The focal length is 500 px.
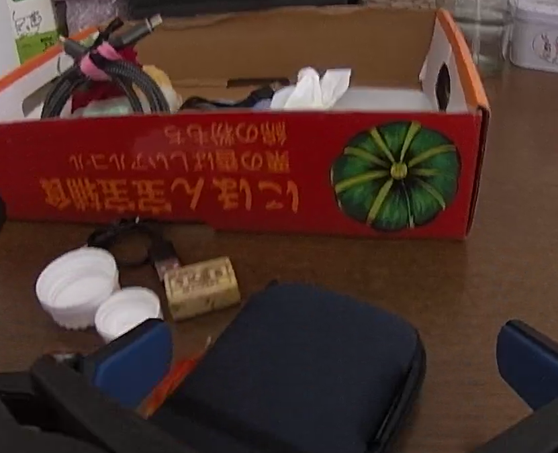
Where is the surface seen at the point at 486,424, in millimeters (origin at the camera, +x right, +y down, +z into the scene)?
(71, 71, 156)

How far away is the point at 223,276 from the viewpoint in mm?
218

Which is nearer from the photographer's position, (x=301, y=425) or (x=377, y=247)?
(x=301, y=425)

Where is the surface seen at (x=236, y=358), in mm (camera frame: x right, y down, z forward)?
(-14, 42, 155)

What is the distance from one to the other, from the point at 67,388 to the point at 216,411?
7.2cm

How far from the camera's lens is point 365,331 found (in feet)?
0.529

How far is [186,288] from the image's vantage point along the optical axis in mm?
214

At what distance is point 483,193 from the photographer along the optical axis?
27.2 cm

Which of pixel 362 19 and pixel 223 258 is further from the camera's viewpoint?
pixel 362 19

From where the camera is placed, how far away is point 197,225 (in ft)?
0.884

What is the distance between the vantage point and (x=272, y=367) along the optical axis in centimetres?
15.1

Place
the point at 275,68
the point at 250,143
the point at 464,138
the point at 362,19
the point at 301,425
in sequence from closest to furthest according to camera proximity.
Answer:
the point at 301,425
the point at 464,138
the point at 250,143
the point at 362,19
the point at 275,68

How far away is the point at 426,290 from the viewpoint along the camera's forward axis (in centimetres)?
21.5

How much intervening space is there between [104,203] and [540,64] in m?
0.432

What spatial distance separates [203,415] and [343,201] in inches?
5.06

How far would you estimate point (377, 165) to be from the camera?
0.723ft

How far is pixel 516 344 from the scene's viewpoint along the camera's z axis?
0.110 metres

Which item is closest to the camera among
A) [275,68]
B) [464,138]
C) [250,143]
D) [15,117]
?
[464,138]

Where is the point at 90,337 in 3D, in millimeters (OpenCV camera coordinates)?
(-86, 50, 211)

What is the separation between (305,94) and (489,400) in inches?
7.06

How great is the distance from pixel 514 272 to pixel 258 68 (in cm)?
30.7

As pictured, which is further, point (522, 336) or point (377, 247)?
point (377, 247)

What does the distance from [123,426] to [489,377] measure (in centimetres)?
14.9
